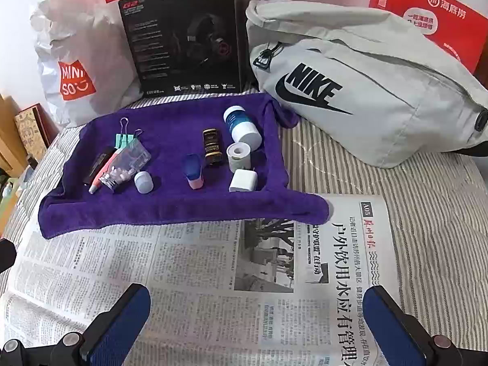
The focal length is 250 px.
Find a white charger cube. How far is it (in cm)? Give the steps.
Position in the image: (244, 181)
Edges: (231, 180), (257, 180)
Size in the image = 257 − 231 = 26 px
Physical size ≈ 2.9 cm
Distance from the camera = focal length × physical size ÷ size in the image = 250 × 2.9 ÷ 26 = 27.9 cm
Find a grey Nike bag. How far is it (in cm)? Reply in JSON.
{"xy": [366, 93], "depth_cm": 26.1}
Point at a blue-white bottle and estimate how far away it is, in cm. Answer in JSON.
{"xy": [242, 126], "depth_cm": 32.0}
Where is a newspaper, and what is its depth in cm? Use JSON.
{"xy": [211, 324], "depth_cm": 22.2}
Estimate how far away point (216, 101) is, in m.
0.370
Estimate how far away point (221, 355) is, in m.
0.192
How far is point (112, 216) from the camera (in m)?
0.274
